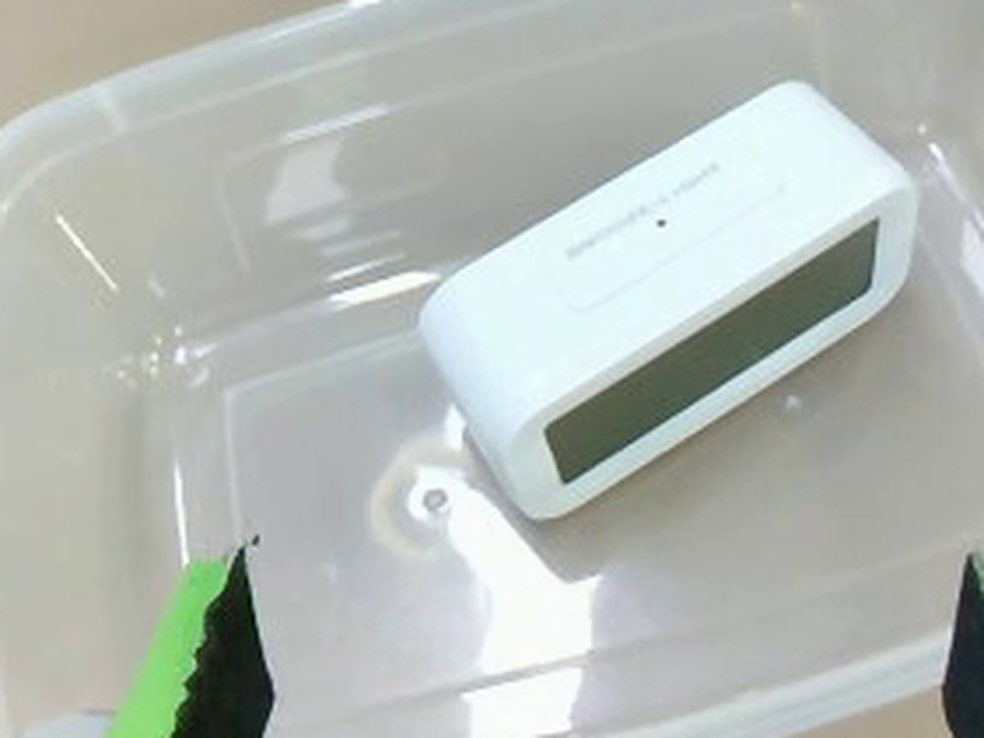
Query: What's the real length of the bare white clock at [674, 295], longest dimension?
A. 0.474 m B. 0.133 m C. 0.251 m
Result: B
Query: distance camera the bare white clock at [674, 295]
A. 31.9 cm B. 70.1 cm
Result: A
